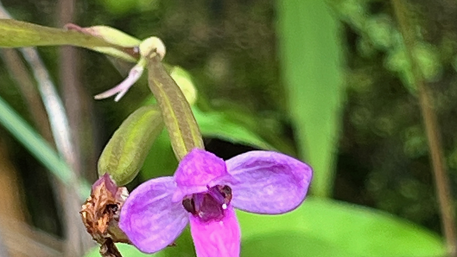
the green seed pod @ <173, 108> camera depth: 4.8 inches
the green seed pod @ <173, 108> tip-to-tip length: 0.5 inches
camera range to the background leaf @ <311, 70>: 8.4 inches
